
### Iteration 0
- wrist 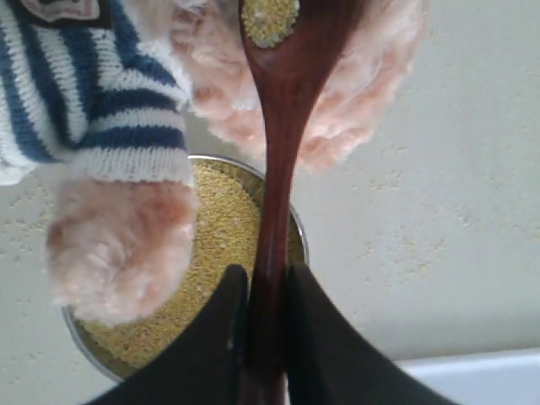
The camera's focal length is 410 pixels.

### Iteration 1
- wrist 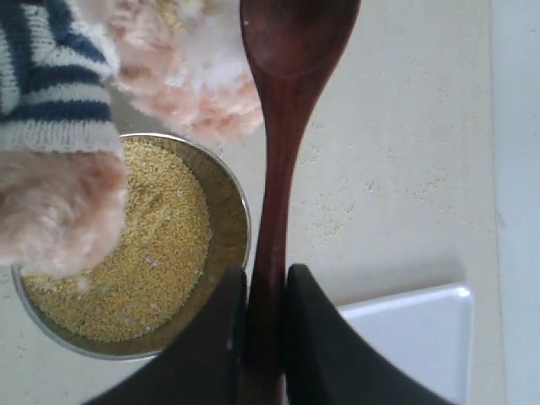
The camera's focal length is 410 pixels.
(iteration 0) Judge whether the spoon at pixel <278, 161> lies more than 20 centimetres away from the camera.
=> No
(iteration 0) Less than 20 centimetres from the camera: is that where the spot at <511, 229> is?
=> No
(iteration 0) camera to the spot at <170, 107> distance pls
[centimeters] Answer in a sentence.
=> Its depth is about 17.3 centimetres.
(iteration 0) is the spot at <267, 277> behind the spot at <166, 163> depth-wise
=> No
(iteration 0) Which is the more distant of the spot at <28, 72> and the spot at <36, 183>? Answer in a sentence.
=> I'd go with the spot at <36, 183>.
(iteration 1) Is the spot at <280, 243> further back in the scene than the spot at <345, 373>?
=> Yes
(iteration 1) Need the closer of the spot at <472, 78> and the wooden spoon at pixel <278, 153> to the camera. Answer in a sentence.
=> It looks like the wooden spoon at pixel <278, 153> is nearer.
